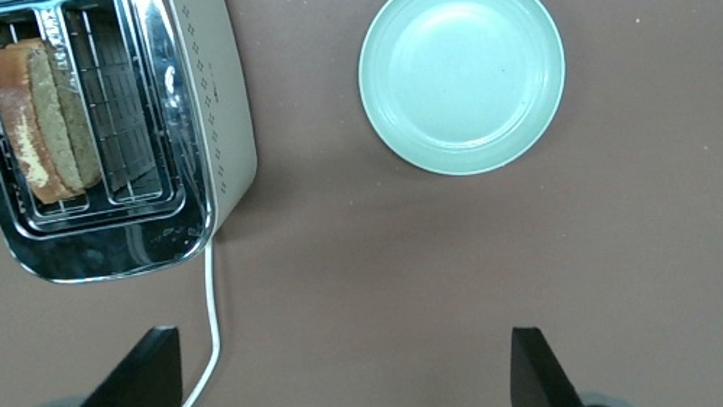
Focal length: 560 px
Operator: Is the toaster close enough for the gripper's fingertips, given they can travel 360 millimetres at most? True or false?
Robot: True.
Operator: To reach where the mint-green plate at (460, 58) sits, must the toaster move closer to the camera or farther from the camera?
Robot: Farther.
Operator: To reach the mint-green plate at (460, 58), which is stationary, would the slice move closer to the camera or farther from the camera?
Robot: Farther.
